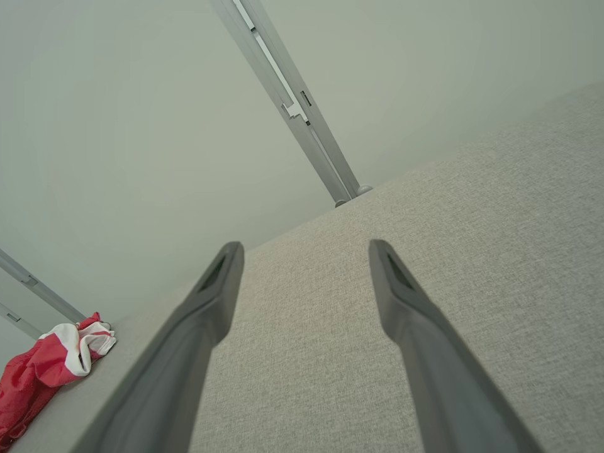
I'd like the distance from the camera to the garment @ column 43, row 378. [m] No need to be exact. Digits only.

0.47

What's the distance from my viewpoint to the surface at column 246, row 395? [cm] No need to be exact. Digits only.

27

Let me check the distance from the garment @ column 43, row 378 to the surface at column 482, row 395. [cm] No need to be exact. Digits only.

64

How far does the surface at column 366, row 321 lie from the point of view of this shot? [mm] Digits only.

260

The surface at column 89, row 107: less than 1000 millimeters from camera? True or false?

True

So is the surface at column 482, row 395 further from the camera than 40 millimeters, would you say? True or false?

True

